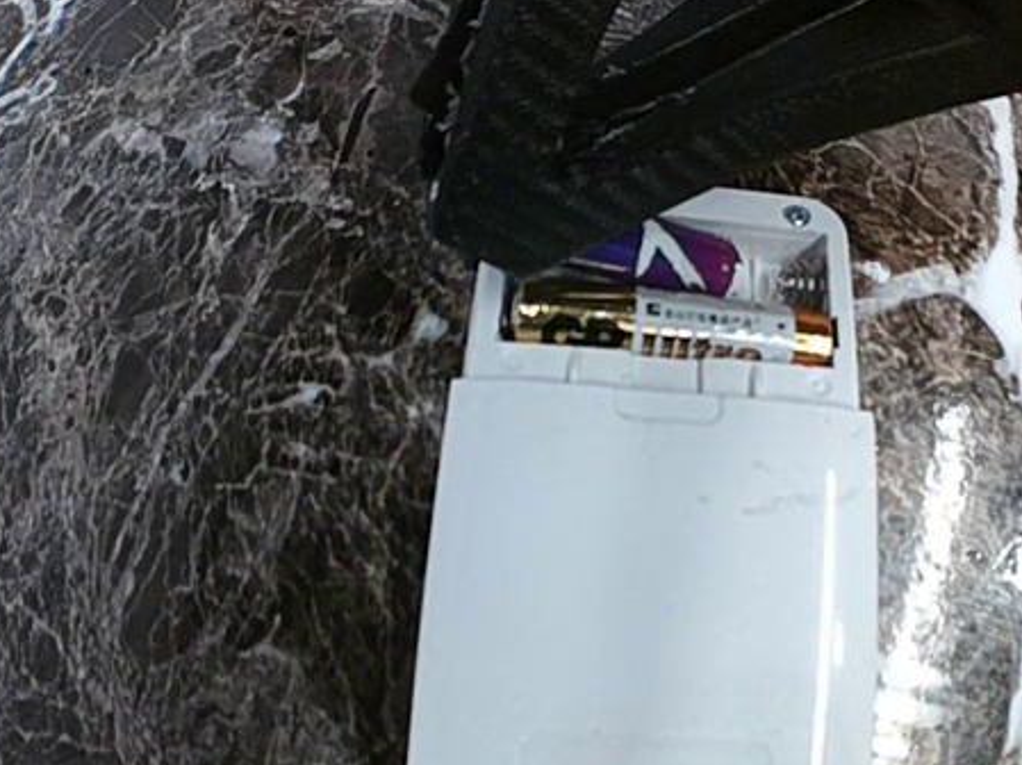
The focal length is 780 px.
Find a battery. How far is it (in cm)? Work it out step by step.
Location: (556, 310)
Endpoints: (510, 305), (836, 343)
Size in pixels = √((836 − 510)² + (343 − 305)²) = 328 px
True size ≈ 4.3 cm
Distance from the camera = focal length × true size ÷ size in pixels = 780 × 4.3 ÷ 328 = 10.2 cm
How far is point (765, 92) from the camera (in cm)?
7.4
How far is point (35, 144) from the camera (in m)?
0.12
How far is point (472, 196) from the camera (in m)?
0.08
